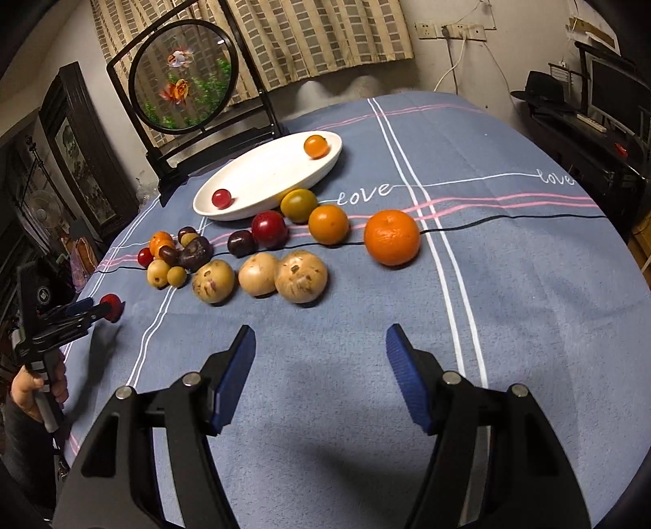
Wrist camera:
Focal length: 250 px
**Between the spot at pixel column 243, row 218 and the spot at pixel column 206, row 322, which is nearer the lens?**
spot at pixel column 206, row 322

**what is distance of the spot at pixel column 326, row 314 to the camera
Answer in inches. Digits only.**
7.5

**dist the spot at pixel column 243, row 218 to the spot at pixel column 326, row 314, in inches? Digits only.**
7.4

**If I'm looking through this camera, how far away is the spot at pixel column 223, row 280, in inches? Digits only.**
8.8

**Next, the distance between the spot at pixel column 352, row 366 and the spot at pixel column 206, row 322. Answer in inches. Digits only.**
5.9

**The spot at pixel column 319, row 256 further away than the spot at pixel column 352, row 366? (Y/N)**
Y.

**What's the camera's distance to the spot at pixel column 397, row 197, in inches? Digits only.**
9.6

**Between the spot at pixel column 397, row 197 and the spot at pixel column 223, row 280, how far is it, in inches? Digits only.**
7.6

